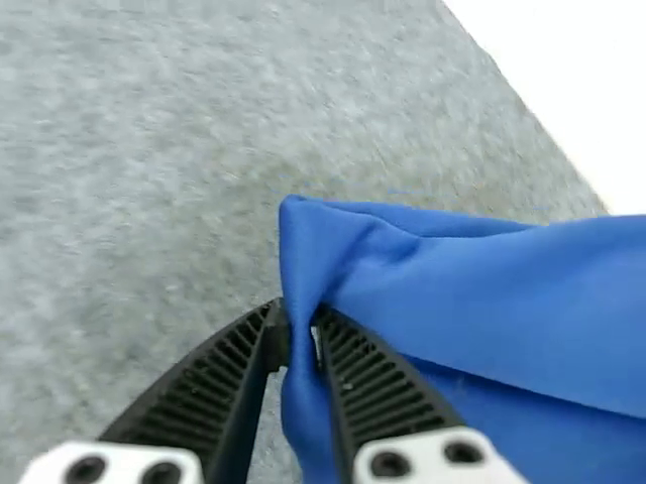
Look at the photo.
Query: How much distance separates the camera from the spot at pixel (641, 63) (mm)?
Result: 361 mm, roughly.
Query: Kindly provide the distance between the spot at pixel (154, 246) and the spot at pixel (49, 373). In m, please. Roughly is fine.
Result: Just about 0.07 m.
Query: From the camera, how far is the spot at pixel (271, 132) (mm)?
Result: The spot at pixel (271, 132) sits about 286 mm away.
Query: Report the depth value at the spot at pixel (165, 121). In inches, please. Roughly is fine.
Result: I'd estimate 10 in.
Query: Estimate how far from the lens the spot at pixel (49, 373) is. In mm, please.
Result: 192 mm or so.
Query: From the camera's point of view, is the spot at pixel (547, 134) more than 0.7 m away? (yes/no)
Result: No
